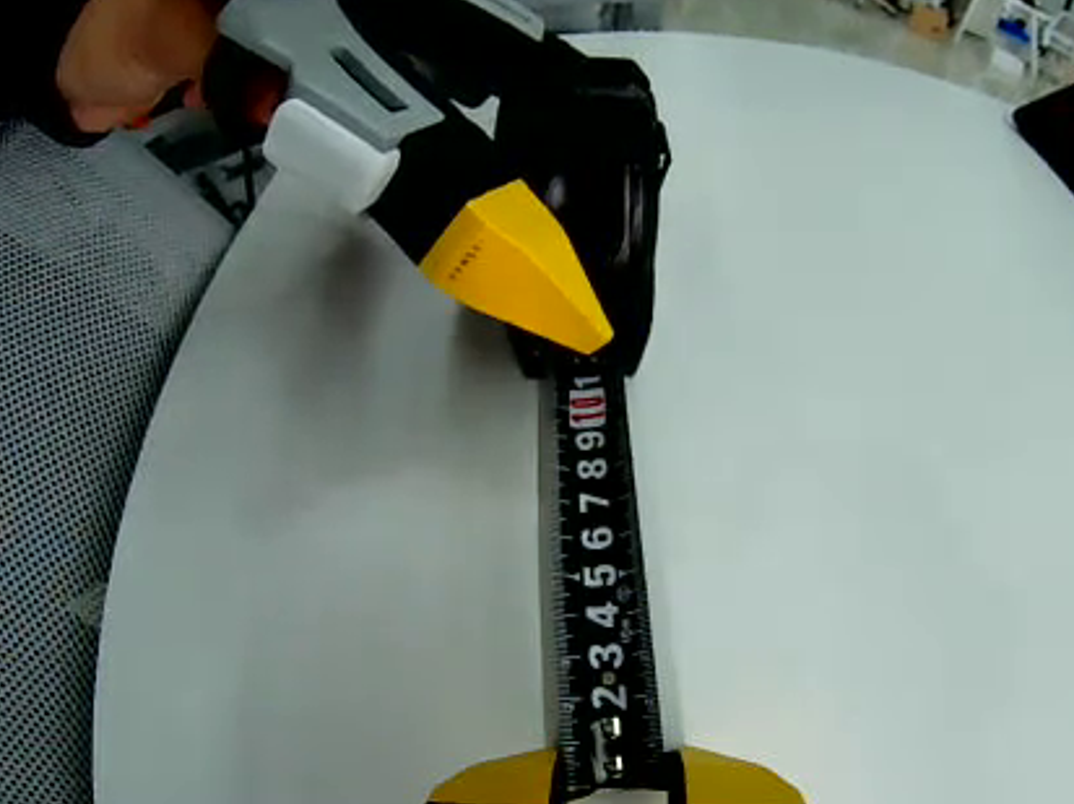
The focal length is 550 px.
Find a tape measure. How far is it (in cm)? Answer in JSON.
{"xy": [607, 714], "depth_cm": 11.0}
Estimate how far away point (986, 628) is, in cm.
14.2
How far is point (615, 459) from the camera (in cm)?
13.7
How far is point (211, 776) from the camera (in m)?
0.120
